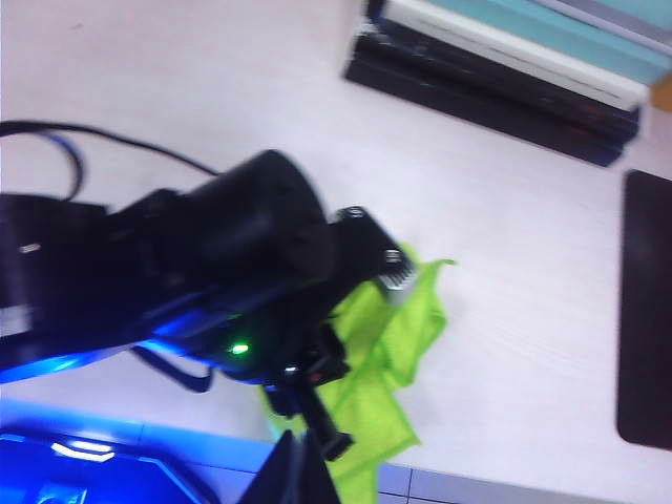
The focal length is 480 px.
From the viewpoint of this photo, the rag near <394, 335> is 363 millimeters away.
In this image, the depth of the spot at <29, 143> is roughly 370 millimeters.
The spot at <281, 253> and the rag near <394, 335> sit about 202 millimeters from each other.
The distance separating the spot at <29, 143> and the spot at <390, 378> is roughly 331 millimeters.
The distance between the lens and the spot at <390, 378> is 365 millimeters.
